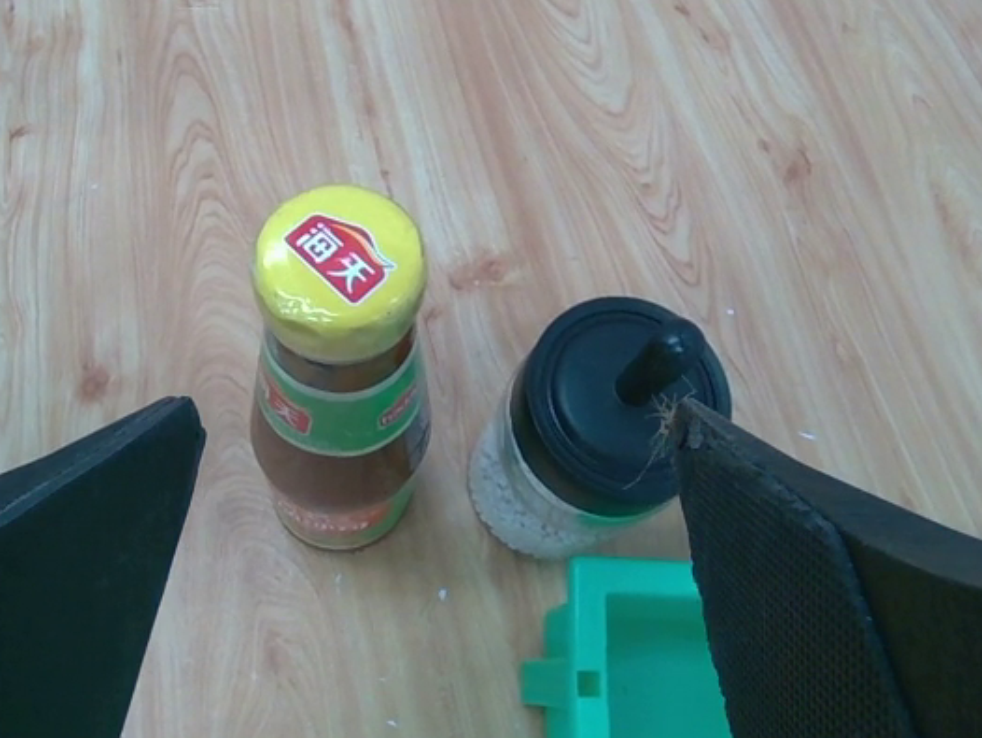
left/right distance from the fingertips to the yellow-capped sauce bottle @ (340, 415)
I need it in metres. Something like 0.020 m left.
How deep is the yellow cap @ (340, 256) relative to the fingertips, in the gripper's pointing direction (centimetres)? Approximately 2.2 cm.
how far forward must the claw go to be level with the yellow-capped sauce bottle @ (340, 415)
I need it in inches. The yellow-capped sauce bottle @ (340, 415): 0.6 in.
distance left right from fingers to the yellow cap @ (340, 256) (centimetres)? 1.6 cm left to line up with the yellow cap @ (340, 256).
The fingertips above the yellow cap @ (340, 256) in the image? No.
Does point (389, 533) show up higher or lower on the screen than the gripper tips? In the photo, point (389, 533) appears lower than the gripper tips.
